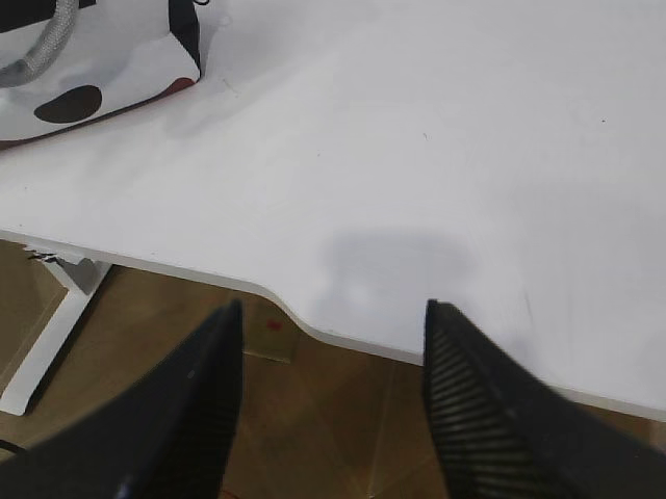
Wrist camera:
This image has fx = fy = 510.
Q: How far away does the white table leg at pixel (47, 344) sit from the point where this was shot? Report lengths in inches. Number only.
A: 47.1
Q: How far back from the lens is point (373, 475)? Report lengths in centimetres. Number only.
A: 102.5
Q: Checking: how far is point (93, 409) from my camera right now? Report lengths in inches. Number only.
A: 44.2
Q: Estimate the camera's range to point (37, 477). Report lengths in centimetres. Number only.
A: 5.9
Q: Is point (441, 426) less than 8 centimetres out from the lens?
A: no
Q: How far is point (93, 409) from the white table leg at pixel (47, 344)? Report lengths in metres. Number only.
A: 0.202
